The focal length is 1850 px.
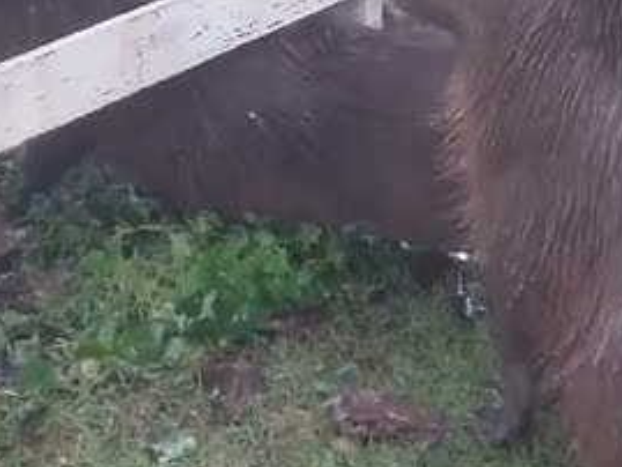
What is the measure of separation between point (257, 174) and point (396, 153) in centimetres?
34

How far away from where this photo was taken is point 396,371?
359 centimetres

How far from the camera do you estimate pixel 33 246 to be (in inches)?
159

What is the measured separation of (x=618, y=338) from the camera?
9.53 ft

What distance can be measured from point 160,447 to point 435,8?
93cm

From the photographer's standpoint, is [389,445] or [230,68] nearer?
[389,445]

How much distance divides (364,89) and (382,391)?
76cm

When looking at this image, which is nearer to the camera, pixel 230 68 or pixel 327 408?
pixel 327 408

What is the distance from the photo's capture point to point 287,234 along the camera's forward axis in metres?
3.96

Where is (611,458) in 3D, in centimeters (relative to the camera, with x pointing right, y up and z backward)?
(48, -36, -294)

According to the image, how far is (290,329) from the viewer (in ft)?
12.2

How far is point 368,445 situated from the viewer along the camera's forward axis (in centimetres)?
334

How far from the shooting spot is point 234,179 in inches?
159

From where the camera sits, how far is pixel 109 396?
3.47m

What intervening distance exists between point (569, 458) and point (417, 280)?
2.25ft

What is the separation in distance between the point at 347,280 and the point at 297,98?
0.44 meters

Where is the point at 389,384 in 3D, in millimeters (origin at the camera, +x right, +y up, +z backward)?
(151, -290, -3548)

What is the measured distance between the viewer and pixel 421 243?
3.82m

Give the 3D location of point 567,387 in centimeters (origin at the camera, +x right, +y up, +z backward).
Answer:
(42, -25, -302)

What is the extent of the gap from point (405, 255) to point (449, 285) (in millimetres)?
118

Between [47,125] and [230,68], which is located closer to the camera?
[47,125]
